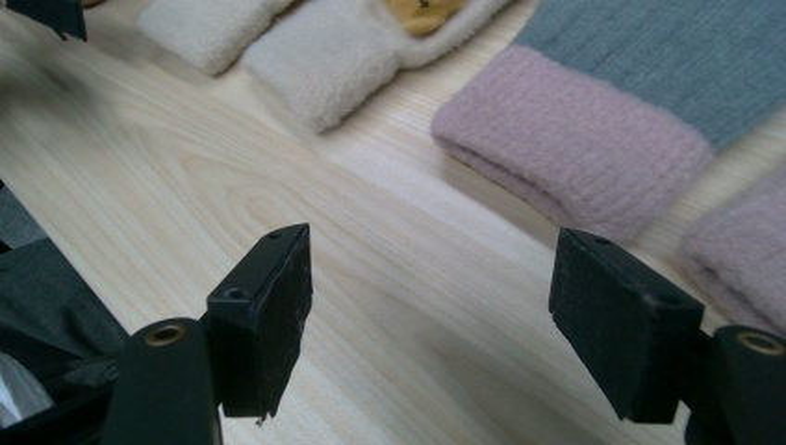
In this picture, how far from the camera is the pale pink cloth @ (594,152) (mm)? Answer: 128 mm or so.
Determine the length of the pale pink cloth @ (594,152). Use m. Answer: That's around 0.08 m.
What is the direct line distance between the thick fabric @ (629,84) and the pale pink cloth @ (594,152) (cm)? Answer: ~3 cm
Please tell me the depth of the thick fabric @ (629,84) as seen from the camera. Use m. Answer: The thick fabric @ (629,84) sits about 0.14 m away.
